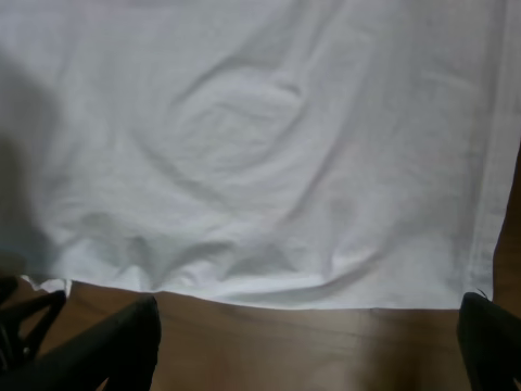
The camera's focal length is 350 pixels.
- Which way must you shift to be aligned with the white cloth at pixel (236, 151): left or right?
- left
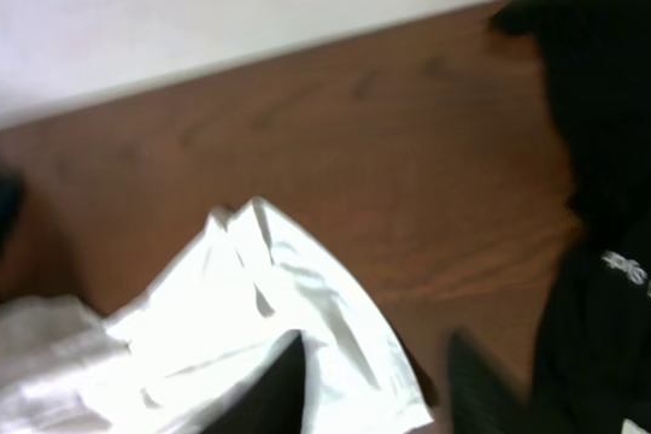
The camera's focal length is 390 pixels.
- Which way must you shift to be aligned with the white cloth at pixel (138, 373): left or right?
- left
